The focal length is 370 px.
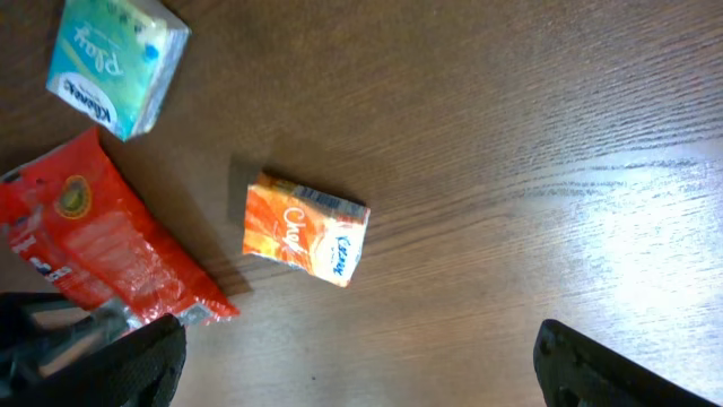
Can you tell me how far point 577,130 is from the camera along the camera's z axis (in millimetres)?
199

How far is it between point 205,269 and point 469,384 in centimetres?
23.5

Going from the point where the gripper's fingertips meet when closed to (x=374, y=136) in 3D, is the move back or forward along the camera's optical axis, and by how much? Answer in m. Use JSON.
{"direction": "forward", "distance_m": 0.122}

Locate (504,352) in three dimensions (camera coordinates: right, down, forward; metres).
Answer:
(0.113, 0.116, 0.281)

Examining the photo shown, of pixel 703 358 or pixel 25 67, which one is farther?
pixel 703 358

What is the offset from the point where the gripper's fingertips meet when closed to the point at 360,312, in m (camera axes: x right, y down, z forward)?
(0.002, 0.050, 0.188)

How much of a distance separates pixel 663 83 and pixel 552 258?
114 mm

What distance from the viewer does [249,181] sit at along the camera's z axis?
0.24 metres

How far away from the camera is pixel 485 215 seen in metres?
0.23

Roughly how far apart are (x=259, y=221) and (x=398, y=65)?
0.12 m

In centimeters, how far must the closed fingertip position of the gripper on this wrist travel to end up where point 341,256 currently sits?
13.0

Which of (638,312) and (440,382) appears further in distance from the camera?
(440,382)

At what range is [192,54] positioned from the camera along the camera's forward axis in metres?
0.21

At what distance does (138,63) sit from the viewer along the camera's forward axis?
0.19m

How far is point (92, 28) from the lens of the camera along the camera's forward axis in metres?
0.18

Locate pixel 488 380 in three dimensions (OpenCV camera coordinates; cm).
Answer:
(10.6, 14.5, 29.7)

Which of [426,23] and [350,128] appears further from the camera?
[350,128]

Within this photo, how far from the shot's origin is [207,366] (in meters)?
0.34

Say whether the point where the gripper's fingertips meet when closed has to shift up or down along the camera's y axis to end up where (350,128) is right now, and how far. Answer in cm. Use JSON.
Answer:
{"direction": "up", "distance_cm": 7.8}

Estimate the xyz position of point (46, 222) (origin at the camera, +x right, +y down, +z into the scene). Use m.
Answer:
(-0.220, 0.014, 0.257)

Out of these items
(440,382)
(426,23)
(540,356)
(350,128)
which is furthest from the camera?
(440,382)

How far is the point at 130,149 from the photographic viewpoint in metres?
0.24

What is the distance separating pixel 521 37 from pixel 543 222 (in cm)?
11.0

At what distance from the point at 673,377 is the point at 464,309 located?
0.16 meters

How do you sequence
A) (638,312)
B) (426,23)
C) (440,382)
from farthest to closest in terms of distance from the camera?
1. (440,382)
2. (638,312)
3. (426,23)

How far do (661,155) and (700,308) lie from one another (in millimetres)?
119

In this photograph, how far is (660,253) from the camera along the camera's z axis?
0.23 metres
